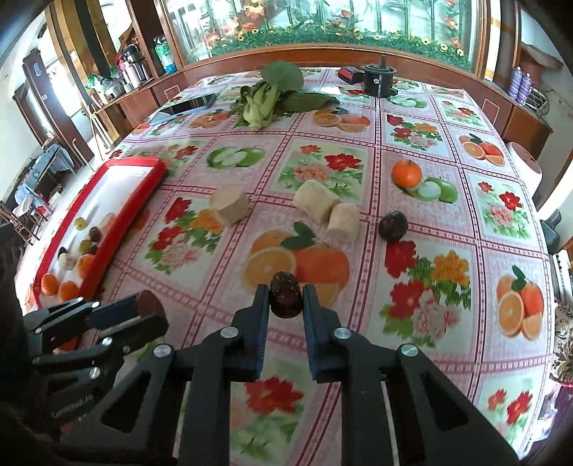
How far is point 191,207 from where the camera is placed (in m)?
0.237

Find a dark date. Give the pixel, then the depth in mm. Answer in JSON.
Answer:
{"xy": [285, 294], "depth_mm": 115}

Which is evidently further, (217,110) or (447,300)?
(217,110)

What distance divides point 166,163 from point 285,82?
0.251m

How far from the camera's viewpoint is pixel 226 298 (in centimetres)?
17.5

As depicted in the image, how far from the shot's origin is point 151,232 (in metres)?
0.228

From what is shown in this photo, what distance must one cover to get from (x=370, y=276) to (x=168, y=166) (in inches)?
12.37

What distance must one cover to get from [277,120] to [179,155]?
165 millimetres

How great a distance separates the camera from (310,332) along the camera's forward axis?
0.270 ft

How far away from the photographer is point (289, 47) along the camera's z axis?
83.5 cm

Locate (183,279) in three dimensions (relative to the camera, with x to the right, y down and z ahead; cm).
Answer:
(-9.3, 4.0, 18.9)

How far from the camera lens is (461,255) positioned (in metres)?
0.158

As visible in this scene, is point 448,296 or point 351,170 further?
point 351,170

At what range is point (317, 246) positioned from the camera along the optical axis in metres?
0.189

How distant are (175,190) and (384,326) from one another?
27.8 cm

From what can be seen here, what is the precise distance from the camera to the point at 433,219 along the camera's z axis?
0.183 meters

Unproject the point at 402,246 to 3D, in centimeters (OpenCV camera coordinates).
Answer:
(10.5, 0.9, 17.6)
